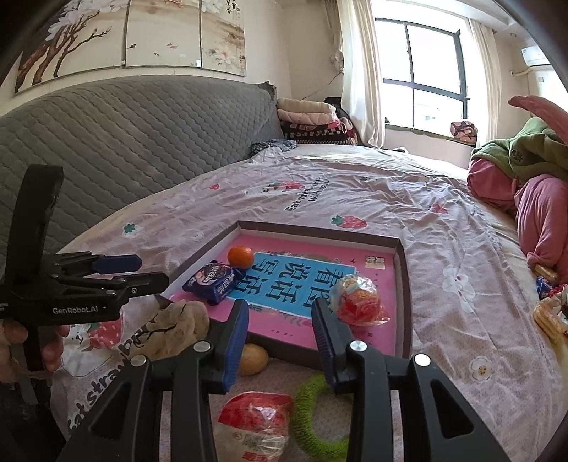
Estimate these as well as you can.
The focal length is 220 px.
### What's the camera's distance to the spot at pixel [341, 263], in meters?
0.322 meters

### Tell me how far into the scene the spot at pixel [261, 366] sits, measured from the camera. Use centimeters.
17.6 centimeters

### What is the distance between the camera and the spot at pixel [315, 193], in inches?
22.9 inches

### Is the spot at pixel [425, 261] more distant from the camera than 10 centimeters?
yep

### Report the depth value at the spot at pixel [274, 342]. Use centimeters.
18.1 centimeters

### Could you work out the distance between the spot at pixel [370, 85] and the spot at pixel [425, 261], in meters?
2.540 meters

